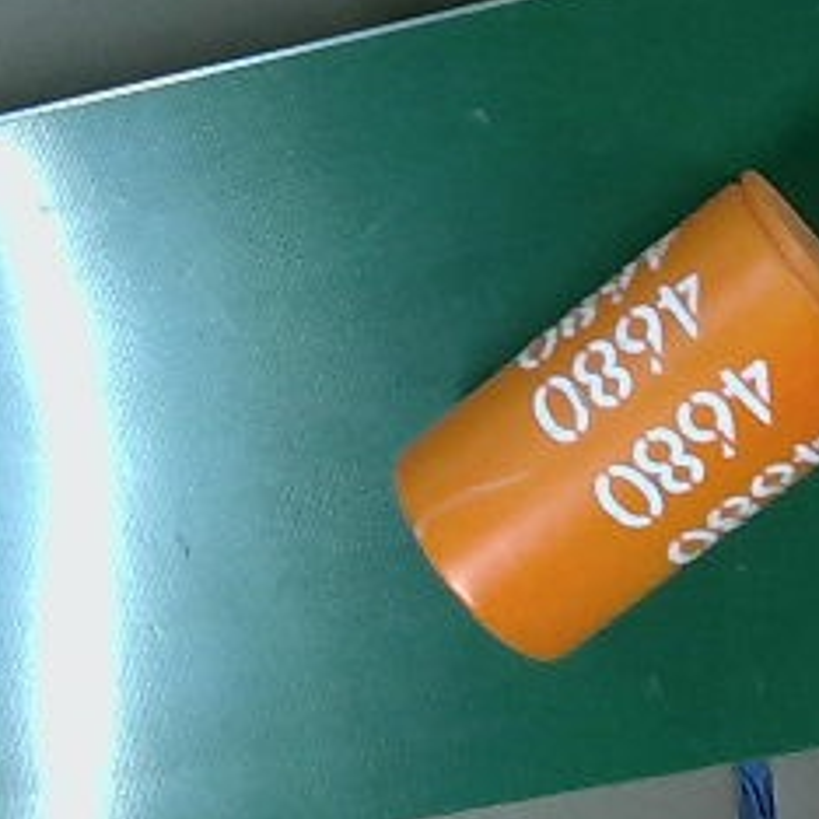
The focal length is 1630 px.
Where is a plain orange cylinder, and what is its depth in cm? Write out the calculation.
Pixel: (715, 372)
Endpoints: (561, 321), (730, 532)
Apparent size = sqrt((730 - 561)^2 + (532 - 321)^2) = 270 px
Physical size ≈ 4.4 cm
Distance from the camera = focal length * physical size / apparent size = 1630 * 4.4 / 270 = 26.6 cm
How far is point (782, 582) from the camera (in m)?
0.305
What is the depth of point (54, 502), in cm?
31.4
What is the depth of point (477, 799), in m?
0.319
